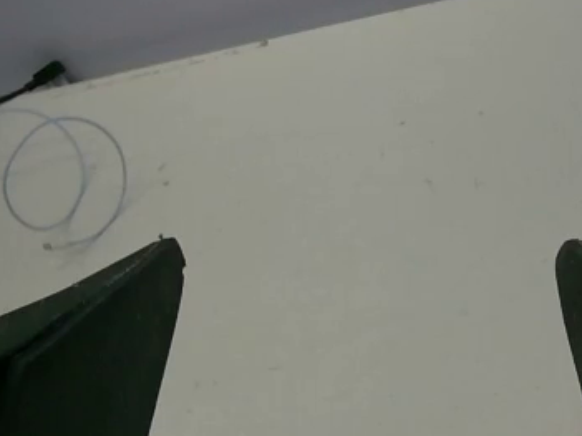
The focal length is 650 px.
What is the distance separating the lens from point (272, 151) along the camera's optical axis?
2.160 ft

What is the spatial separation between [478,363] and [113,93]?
0.560 m

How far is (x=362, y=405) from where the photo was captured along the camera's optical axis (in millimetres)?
470

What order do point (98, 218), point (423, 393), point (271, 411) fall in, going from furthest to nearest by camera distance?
point (98, 218) → point (271, 411) → point (423, 393)

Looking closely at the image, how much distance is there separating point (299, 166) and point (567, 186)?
25.0 centimetres

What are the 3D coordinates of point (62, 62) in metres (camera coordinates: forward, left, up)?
(0.884, 0.297, 0.205)

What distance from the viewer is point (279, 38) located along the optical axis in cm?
77.2

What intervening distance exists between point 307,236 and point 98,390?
0.469 m

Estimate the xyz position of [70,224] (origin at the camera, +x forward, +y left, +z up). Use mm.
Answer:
(694, 221, -5)

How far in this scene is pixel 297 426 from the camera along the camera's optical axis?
0.477m

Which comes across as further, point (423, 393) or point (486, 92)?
point (486, 92)

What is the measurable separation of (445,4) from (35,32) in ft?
1.682

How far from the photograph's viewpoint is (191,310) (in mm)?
574

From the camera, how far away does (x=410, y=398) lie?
1.506 feet

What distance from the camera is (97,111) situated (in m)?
0.801

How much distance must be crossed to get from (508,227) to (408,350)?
129 millimetres

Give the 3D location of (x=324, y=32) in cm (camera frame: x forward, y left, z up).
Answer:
(75.3, -3.9, 21.7)

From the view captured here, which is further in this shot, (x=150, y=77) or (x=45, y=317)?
(x=150, y=77)

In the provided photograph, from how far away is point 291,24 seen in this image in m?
0.802

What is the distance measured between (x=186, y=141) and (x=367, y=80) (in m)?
0.203

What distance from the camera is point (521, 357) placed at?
44.7 centimetres

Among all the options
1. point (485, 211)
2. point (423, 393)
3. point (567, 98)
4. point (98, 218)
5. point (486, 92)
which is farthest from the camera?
point (98, 218)

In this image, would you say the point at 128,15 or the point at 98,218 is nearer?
the point at 98,218
